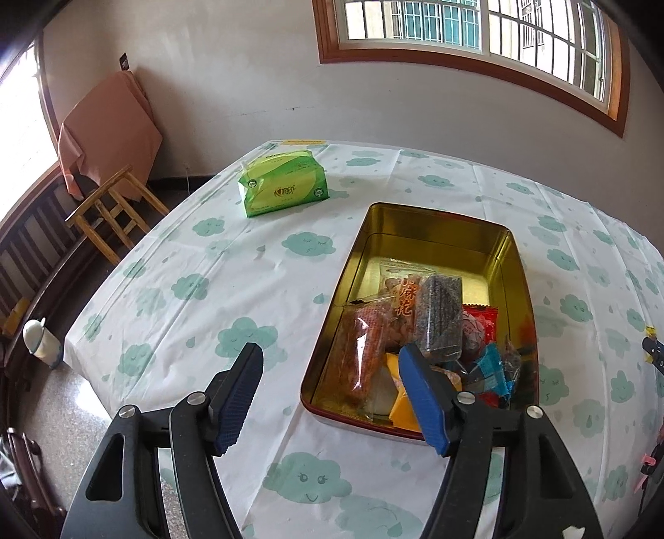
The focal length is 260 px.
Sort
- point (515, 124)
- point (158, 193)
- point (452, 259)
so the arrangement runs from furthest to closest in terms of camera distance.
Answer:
point (158, 193) → point (515, 124) → point (452, 259)

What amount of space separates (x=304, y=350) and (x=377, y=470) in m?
0.126

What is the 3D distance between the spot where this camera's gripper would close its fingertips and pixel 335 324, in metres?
0.072

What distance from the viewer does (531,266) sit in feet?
0.869

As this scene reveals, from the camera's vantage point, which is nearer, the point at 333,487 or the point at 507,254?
the point at 333,487

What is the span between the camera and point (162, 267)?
331 mm

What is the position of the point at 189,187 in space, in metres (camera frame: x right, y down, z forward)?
(-1.209, -0.815, 1.857)

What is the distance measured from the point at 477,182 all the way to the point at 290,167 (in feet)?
1.146

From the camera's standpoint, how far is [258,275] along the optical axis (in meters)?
0.297

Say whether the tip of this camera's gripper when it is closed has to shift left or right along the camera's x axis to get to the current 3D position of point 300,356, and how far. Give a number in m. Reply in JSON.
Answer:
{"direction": "left", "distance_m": 0.027}

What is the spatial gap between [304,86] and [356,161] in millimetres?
930

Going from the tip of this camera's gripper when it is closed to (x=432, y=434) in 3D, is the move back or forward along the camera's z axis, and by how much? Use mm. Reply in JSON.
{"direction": "back", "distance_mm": 62}

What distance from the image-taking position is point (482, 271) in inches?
10.59

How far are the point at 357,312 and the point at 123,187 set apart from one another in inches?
82.05

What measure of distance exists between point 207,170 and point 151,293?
5.838ft

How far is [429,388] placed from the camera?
81 millimetres

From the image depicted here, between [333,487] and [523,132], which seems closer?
[333,487]

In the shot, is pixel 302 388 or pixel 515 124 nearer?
pixel 302 388

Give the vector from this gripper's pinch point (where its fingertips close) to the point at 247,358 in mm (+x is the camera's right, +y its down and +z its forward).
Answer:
(-34, -3, -33)

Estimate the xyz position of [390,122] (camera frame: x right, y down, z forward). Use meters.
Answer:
(0.284, -0.756, 1.016)

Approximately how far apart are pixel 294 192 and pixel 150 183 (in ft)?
8.396

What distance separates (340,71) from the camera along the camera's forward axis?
904mm

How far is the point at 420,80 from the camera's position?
2.652 ft

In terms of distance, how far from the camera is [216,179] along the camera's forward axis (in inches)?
20.29

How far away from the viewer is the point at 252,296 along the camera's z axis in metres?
0.278

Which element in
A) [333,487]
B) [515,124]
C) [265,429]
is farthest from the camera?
[515,124]

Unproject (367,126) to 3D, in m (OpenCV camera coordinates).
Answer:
(0.180, -0.758, 1.076)
